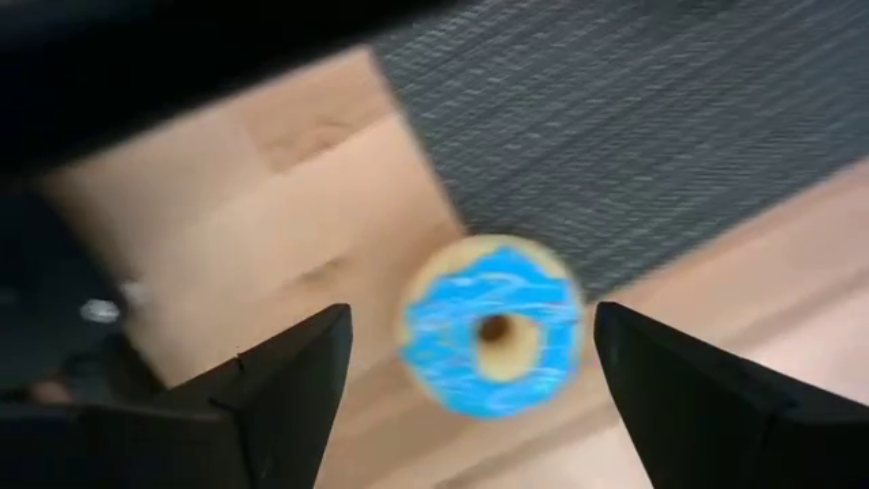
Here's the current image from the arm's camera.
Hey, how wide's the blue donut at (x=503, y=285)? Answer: For the blue donut at (x=503, y=285), the width is 7.6 centimeters.
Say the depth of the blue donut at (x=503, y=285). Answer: The blue donut at (x=503, y=285) sits 18.7 centimeters from the camera.
